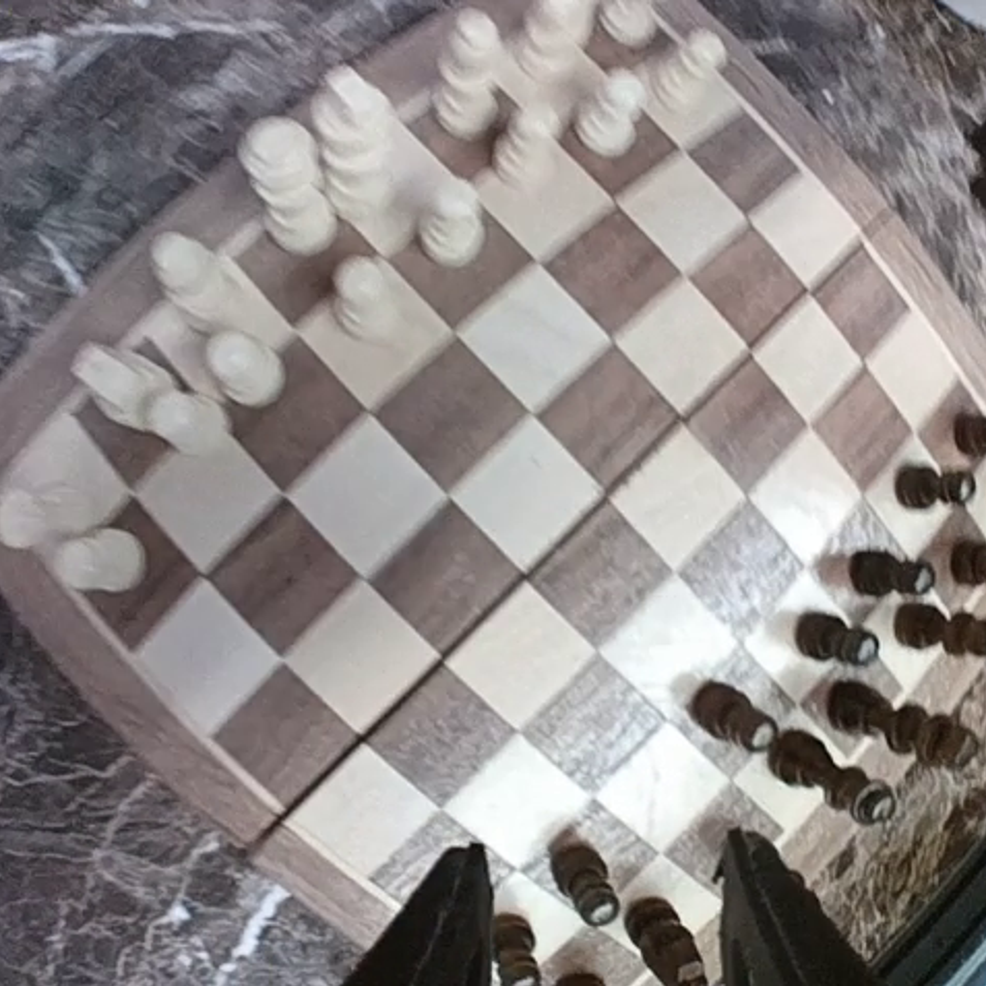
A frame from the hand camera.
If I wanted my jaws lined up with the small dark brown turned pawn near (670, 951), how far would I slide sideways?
Right 1.9cm
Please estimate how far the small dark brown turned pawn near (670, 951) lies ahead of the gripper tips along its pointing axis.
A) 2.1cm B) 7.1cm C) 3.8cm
C
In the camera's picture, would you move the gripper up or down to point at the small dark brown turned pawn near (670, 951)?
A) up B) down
B
